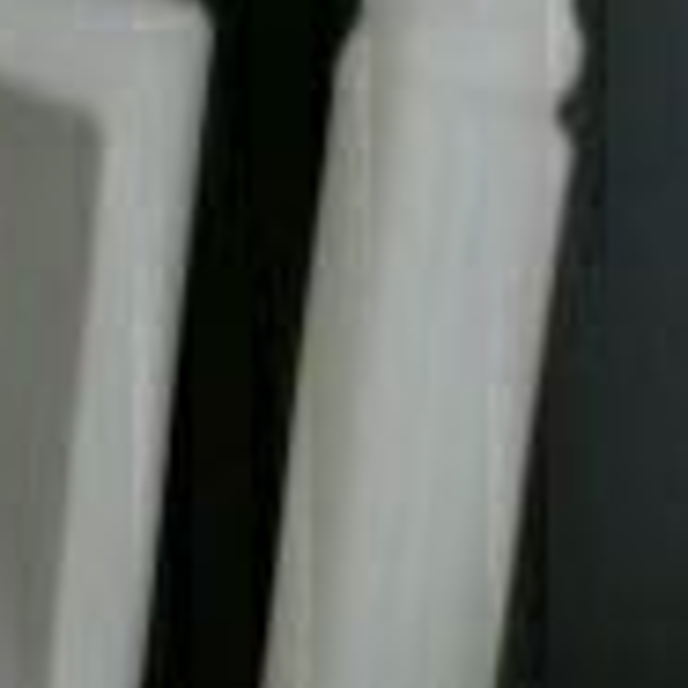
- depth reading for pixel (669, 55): 9.0 centimetres
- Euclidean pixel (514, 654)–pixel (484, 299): 2.8 centimetres
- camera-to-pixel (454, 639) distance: 7.1 centimetres
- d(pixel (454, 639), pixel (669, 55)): 3.4 centimetres
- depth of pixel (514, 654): 9.2 centimetres
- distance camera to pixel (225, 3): 8.6 centimetres
